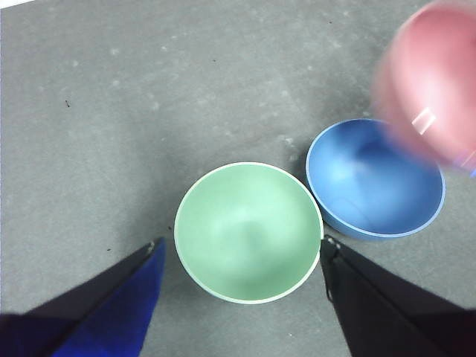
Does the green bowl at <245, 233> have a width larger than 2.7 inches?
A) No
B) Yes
B
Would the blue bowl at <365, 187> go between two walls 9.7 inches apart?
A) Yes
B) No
A
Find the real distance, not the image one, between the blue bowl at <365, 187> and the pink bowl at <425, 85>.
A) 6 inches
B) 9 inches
A
